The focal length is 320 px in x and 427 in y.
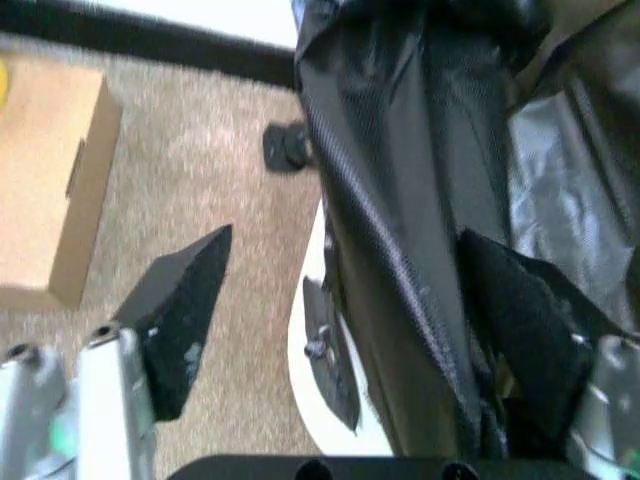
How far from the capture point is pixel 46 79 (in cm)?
32.1

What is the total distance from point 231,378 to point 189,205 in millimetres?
158

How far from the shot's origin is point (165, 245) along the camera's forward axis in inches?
14.01

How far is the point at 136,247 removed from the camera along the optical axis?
1.139 ft

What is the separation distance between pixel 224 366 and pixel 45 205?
7.67 inches

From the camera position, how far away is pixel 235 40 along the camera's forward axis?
0.42 m

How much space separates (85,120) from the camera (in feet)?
1.04

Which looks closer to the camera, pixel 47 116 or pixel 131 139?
pixel 47 116

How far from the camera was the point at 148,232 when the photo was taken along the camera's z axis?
1.168 feet

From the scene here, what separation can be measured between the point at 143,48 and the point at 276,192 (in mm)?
222

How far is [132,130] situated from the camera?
0.39 m

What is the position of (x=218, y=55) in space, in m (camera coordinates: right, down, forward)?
(-0.133, -0.187, 0.429)

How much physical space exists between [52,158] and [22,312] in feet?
0.36

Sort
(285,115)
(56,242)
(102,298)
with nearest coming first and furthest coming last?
(56,242) < (102,298) < (285,115)

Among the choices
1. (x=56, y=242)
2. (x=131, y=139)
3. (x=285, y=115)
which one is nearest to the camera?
(x=56, y=242)

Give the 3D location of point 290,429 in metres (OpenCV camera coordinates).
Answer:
(-0.029, 0.144, 0.332)

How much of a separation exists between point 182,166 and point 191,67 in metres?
0.12

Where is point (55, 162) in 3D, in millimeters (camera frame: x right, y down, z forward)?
(-243, -55, 296)

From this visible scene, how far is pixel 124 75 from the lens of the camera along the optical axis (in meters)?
0.41

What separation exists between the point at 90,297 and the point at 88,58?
0.24 metres

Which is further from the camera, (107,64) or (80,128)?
(107,64)

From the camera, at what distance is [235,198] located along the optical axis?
39.7cm

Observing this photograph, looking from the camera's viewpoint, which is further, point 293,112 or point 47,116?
point 293,112
